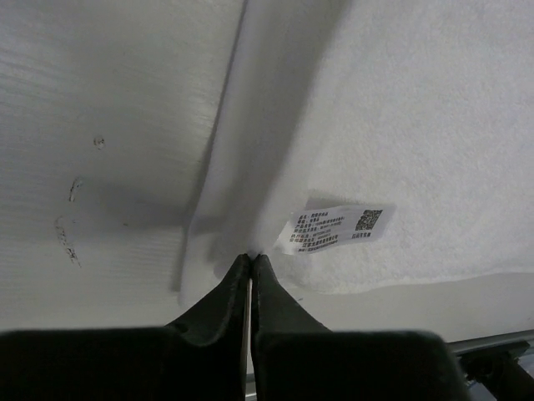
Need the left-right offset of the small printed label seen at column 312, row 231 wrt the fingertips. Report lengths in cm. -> Should be 3 centimeters right.
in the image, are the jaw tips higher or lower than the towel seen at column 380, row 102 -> The jaw tips are lower in the image.
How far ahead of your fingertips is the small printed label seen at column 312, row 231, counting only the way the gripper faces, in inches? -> Still 1 inch.
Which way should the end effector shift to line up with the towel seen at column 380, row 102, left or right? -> From what I can see, right.
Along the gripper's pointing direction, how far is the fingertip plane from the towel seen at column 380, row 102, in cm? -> Close to 6 centimeters.
